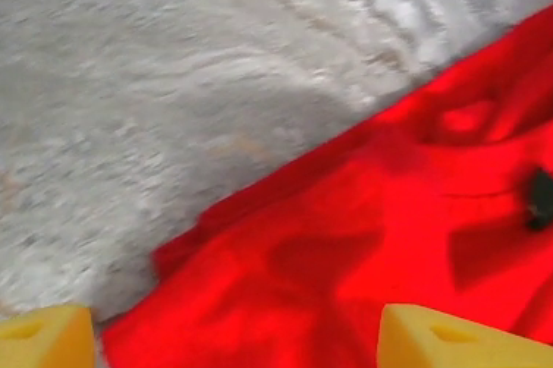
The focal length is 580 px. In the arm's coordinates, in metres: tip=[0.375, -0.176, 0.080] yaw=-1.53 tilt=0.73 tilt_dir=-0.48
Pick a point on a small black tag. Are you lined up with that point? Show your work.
Small black tag: pixel (547, 200)
Going straight down, the gripper lands at: (144, 297)
Error right in the picture ≈ 0.117 m
Error up in the picture ≈ 0.024 m
Picture right, in the arm's axes = (cos(yaw), sin(yaw)) = (cos(-1.53), sin(-1.53)) = (0.041, -0.999)
Picture up, in the arm's axes = (-sin(yaw), cos(yaw)) = (0.999, 0.041)
Move = error right × picture right + error up × picture up = 0.117 × (0.041, -0.999) + 0.024 × (0.999, 0.041) = (0.029, -0.116) m
Target = tip + move = (0.375, -0.176) + (0.029, -0.116) = (0.404, -0.292) m
Length of the move = √(0.029² + (-0.116)²) = 0.120 m
Lined up (within 0.02 m)? 0.120 ≥ 0.02, so no
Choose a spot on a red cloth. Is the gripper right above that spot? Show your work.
Red cloth: pixel (244, 361)
Going straight down, the gripper lands at: (144, 297)
Error right in the picture ≈ 0.024 m
Error up in the picture ≈ -0.016 m
Picture right, in the arm's axes = (cos(yaw), sin(yaw)) = (cos(-1.53), sin(-1.53)) = (0.041, -0.999)
Picture up, in the arm's axes = (-sin(yaw), cos(yaw)) = (0.999, 0.041)
Move = error right × picture right + error up × picture up = 0.024 × (0.041, -0.999) + (-0.016) × (0.999, 0.041) = (-0.015, -0.025) m
Target = tip + move = (0.375, -0.176) + (-0.015, -0.025) = (0.360, -0.201) m
Length of the move = √((-0.015)² + (-0.025)²) = 0.029 m
Lined up (within 0.02 m)? 0.029 ≥ 0.02, so no
